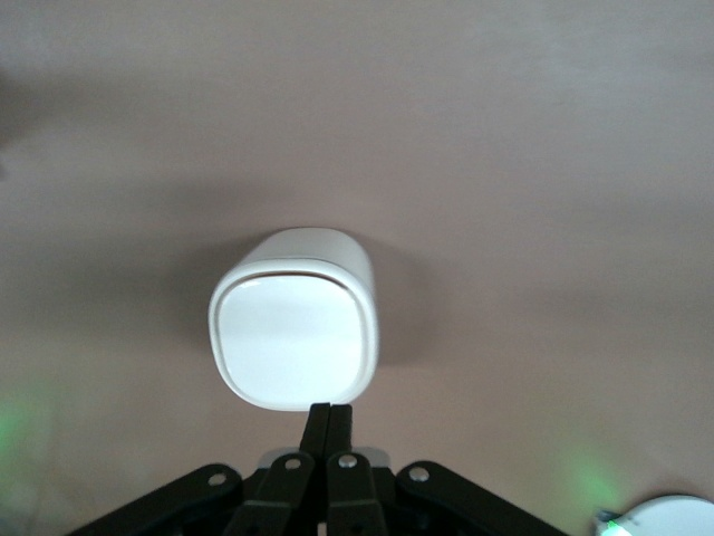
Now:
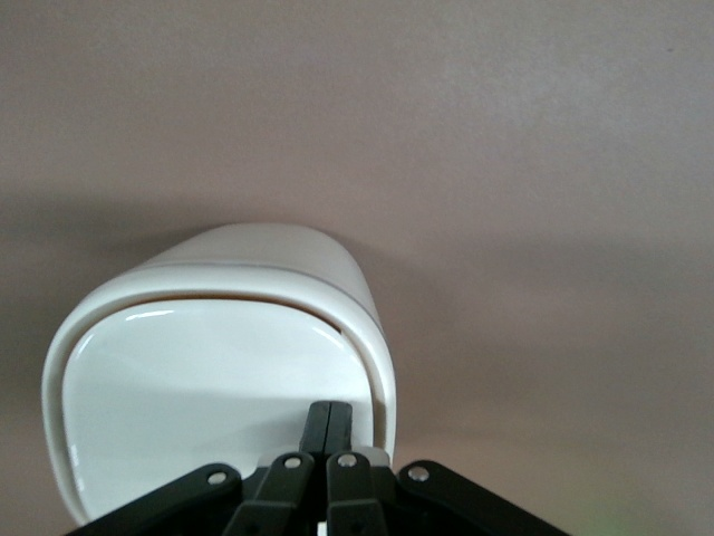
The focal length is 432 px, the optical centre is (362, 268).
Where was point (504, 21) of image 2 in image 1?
[445, 95]
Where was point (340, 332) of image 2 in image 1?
[342, 286]
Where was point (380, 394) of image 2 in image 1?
[363, 315]
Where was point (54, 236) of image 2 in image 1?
[185, 240]
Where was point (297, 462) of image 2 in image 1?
on the gripper
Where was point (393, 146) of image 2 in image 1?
[381, 175]
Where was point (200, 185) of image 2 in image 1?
[267, 206]
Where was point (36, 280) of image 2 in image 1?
[175, 266]
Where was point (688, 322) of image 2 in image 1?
[592, 278]
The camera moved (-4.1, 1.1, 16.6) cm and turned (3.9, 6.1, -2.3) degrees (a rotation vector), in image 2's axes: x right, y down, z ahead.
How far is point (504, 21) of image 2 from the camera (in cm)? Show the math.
In image 1: (445, 95)
Lens distortion: small
Corrected for the turn = (445, 95) rotated by (-3.9, -6.1, 2.3) degrees = (403, 133)
Disparity in y = 133 − 21 = 112 px
Pixels from centre = 133 − 268 = -135 px
Depth = (focal length × move down − pixels from centre × move ahead) / disparity = (432 × 1.1 − (-135) × 16.6) / 112 = (475.2 − (-2241)) / 112 = 2716.2 / 112 = 24.3 cm
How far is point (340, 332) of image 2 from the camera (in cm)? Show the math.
In image 1: (342, 286)
Lens distortion: small
Corrected for the turn = (342, 286) rotated by (-3.9, -6.1, 2.3) degrees = (294, 314)
Disparity in x = 294 − 340 = -46 px
Pixels from centre = 294 − 362 = -68 px
Depth = (focal length × move right − pixels from centre × move ahead) / disparity = (432 × (-4.1) − (-68) × 16.6) / (-46) = (-1771.2 − (-1128.8)) / (-46) = -642.4 / (-46) = 14.0 cm
